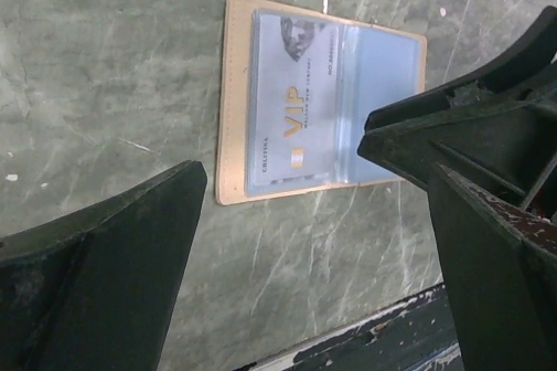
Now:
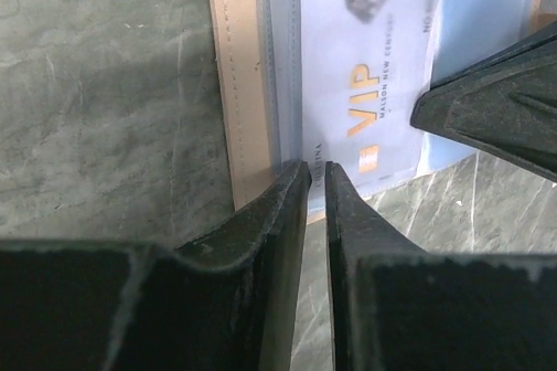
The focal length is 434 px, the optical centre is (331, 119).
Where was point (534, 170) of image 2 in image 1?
moved
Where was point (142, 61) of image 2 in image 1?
[200, 29]
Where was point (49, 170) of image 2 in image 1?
[140, 81]
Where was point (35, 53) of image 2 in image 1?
[149, 11]
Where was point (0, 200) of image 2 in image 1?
[111, 92]
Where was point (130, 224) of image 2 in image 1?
[175, 133]
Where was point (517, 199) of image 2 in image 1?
hidden
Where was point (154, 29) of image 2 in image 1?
[209, 13]
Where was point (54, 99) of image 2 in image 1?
[152, 40]
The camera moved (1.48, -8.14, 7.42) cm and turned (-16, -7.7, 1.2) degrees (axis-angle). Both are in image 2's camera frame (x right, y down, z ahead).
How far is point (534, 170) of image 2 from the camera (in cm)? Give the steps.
Same point in image 1: it moved, so can't triangulate
Estimated depth: about 15.9 cm
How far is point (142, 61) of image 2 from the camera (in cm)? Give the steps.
Same point in image 1: (200, 29)
Lens distortion: small
Corrected for the turn = (200, 29) rotated by (16, 7.7, -1.2) degrees = (249, -101)
Parallax in y = -101 - 61 = -162 px
Pixels from centre = -101 - 119 = -220 px
Depth = (focal length * move down - pixels from centre * move ahead) / parallax = (434 * (-8.14) - (-220) * 7.42) / (-162) = (-3532.76 - (-1632.4)) / (-162) = -1900.36 / (-162) = 11.7 cm
